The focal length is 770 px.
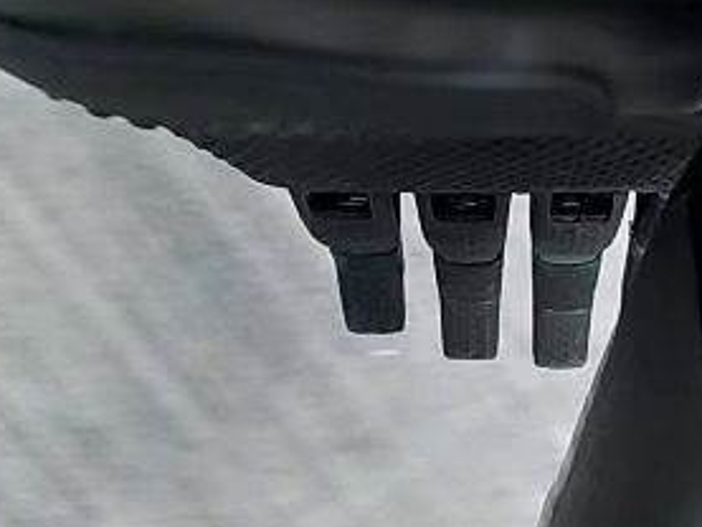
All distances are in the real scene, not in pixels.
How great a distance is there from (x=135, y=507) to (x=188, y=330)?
0.431 ft

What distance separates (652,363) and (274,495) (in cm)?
55.1

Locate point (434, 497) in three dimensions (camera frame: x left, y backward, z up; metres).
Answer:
(-0.063, -0.588, -0.184)

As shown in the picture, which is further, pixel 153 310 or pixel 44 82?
pixel 153 310

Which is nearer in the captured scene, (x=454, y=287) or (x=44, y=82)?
(x=44, y=82)

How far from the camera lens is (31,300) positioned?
23.39 inches

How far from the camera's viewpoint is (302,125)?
71 mm

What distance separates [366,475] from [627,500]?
1.759 feet

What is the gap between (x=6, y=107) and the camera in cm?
60.3

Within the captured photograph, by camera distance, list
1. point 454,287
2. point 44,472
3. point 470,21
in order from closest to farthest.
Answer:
1. point 470,21
2. point 454,287
3. point 44,472

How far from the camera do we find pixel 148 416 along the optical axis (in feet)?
1.935

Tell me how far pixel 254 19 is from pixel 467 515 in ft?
1.899

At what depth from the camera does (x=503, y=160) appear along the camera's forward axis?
95 mm

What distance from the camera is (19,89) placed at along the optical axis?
60.3cm

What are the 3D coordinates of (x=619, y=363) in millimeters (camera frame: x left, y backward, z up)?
(-27, -73, -10)

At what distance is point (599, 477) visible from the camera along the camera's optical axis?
7.6 centimetres

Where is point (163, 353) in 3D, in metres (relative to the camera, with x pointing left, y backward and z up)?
(0.130, -0.593, -0.067)

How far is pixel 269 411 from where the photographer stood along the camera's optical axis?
0.591 meters

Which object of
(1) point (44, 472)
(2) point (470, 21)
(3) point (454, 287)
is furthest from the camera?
(1) point (44, 472)

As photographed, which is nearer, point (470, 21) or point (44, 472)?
point (470, 21)

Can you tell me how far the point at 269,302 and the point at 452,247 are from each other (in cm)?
46.1

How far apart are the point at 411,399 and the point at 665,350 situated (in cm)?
53.8

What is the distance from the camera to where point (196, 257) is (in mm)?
597
